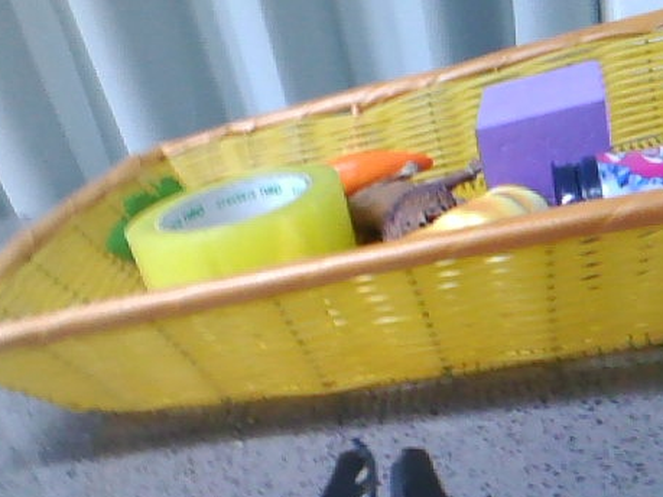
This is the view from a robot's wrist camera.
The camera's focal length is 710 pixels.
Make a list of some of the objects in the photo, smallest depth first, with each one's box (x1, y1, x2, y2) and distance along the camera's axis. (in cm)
beige yellow toy: [415, 185, 549, 235], 29.1 cm
yellow-green tape roll: [126, 165, 355, 289], 32.6 cm
purple cube: [477, 61, 611, 204], 33.7 cm
brown toy: [348, 162, 481, 243], 36.5 cm
green toy vegetable: [105, 176, 183, 262], 40.5 cm
orange carrot: [328, 150, 433, 195], 42.7 cm

